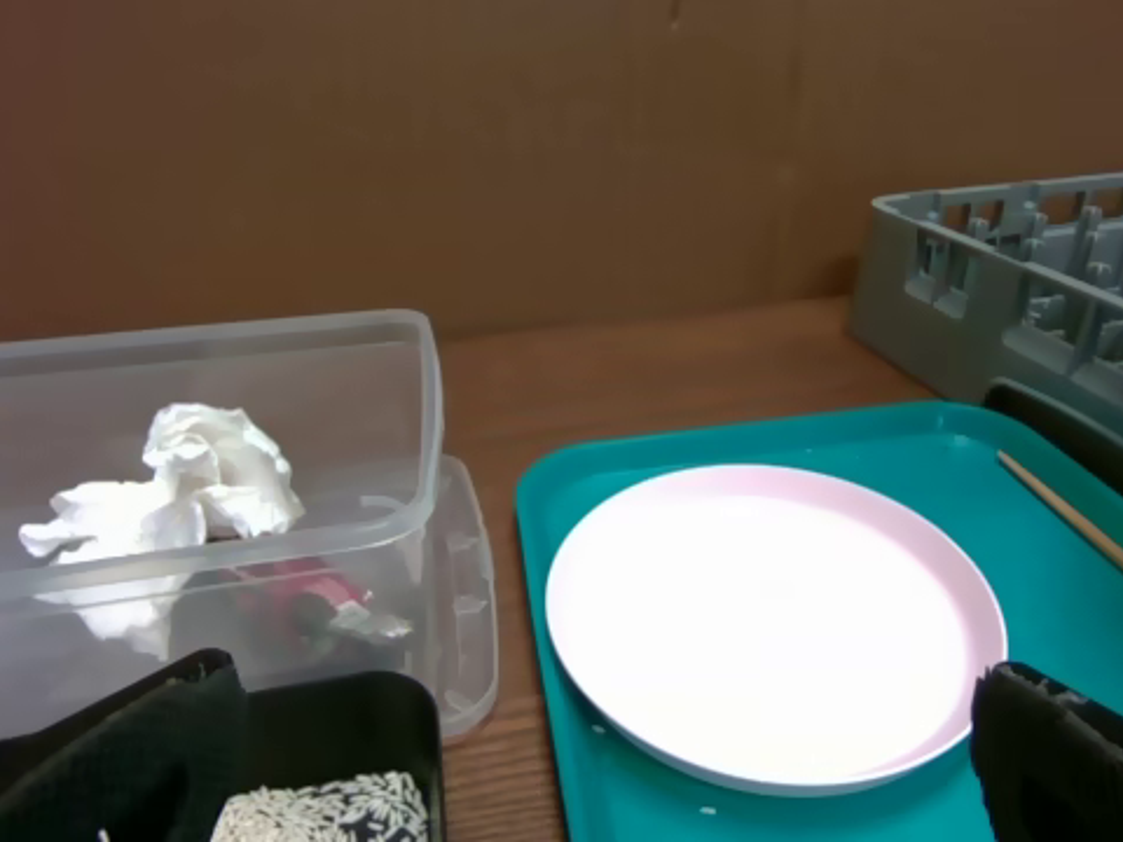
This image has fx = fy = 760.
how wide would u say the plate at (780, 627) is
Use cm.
About 18.2 centimetres, judging by the image.
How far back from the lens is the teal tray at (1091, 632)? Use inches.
Somewhere near 12.7 inches.
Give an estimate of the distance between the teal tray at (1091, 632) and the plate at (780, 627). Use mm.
Best guess: 134 millimetres.
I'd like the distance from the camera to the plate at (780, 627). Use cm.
Roughly 32.5 centimetres.
